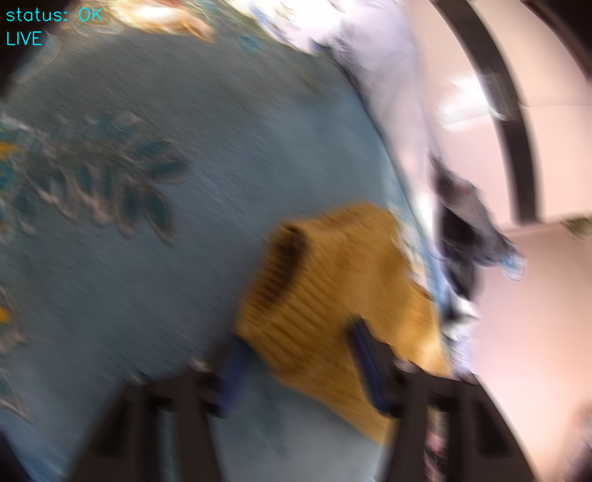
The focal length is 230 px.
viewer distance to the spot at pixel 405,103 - 0.281 meters.
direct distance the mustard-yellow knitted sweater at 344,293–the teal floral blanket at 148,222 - 0.104 meters.
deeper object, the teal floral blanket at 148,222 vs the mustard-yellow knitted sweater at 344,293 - The mustard-yellow knitted sweater.
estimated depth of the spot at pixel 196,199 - 0.106 meters.
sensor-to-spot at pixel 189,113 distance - 0.104 meters.
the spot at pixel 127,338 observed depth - 0.073 meters.
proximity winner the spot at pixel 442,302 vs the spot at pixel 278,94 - The spot at pixel 278,94.
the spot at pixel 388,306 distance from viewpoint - 0.178 meters.
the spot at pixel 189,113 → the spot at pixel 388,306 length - 0.202 meters.
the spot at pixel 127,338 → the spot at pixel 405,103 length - 0.437 meters.
